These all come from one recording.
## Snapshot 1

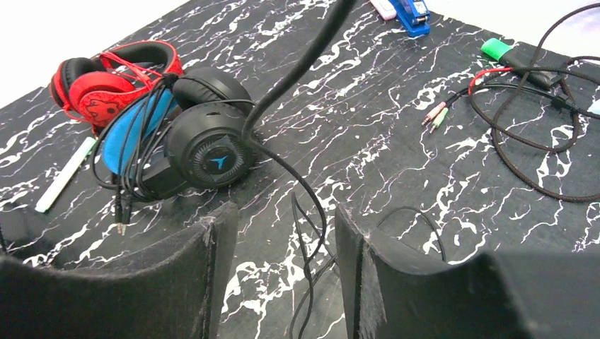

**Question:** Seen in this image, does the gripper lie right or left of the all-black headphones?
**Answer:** right

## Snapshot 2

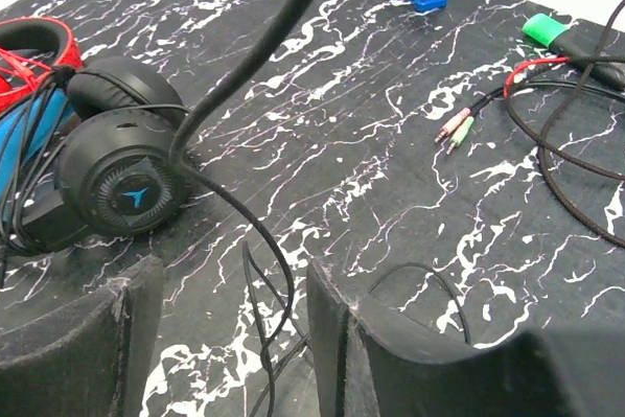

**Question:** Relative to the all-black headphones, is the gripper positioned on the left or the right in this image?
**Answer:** right

